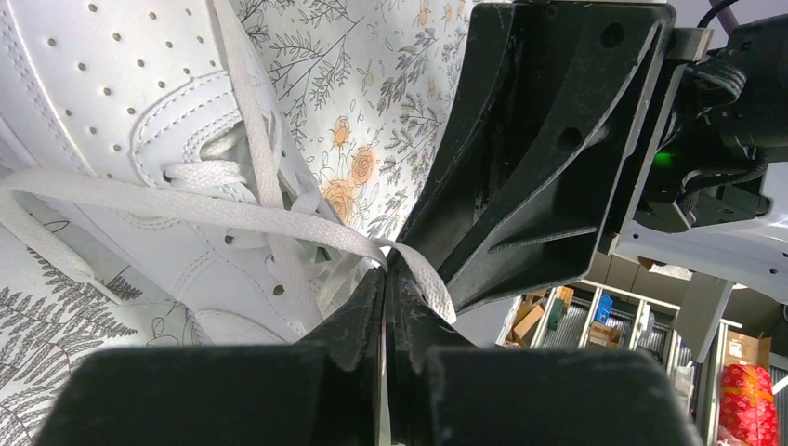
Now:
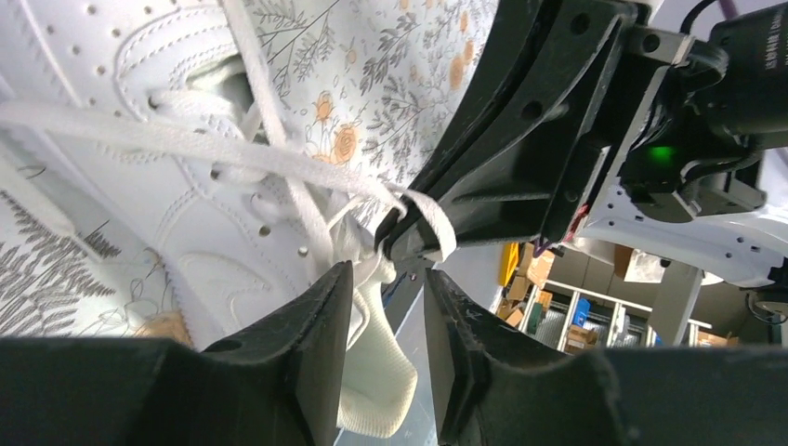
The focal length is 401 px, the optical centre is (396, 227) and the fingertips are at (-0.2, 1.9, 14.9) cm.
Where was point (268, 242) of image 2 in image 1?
[282, 300]
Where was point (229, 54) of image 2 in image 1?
[241, 118]
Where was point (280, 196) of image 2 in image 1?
[292, 258]
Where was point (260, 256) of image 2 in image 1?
[275, 314]
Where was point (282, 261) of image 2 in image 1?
[296, 319]
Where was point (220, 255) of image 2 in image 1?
[236, 313]
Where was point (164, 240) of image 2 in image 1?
[182, 294]
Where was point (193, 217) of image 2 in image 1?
[210, 277]
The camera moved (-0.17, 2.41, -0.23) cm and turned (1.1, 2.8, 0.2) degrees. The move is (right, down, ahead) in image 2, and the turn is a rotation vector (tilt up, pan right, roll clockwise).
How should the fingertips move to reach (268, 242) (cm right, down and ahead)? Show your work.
In image 1: (282, 300)
Lens distortion: small
Corrected for the turn = (282, 300) rotated by (-1.1, -2.8, -0.2) degrees = (260, 310)
Shift in y = 310 − 242 = 68 px
Pixels from centre = 310 − 227 = 83 px
Depth = (focal length × move down − pixels from centre × move ahead) ÷ shift = (401 × 2.41 − 83 × (-0.23)) ÷ 68 = (966.41 − (-19.09)) ÷ 68 = 985.5 ÷ 68 = 14.5 cm
Right of the camera = (x − centre x) × depth ÷ focal length = (268 − 396) × 14.5 ÷ 401 = -4.6 cm
Down from the camera = (y − centre y) × depth ÷ focal length = (242 − 227) × 14.5 ÷ 401 = 0.5 cm
From the fingertips = (right, down, depth) − fingertips = (-4.6, 0.5, 14.5) − (-0.2, 1.9, 14.9) = (-4.4, -1.4, -0.4) cm
Is that point where the fingertips would close? maybe
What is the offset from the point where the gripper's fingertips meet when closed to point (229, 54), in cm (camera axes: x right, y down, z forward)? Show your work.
In image 1: (241, 118)
Lens distortion: small
Corrected for the turn = (241, 118) rotated by (-1.1, -2.8, -0.2) degrees = (219, 125)
Shift in y = 125 − 54 = 71 px
Pixels from centre = 125 − 227 = -102 px
Depth = (focal length × move down − pixels from centre × move ahead) ÷ shift = (401 × 2.41 − (-102) × (-0.23)) ÷ 71 = (966.41 − 23.46) ÷ 71 = 942.95 ÷ 71 = 13.3 cm
Right of the camera = (x − centre x) × depth ÷ focal length = (229 − 396) × 13.3 ÷ 401 = -5.5 cm
Down from the camera = (y − centre y) × depth ÷ focal length = (54 − 227) × 13.3 ÷ 401 = -5.7 cm
From the fingertips = (right, down, depth) − fingertips = (-5.5, -5.7, 13.3) − (-0.2, 1.9, 14.9) = (-5.3, -7.6, -1.6) cm
Is that point where the fingertips would close? no
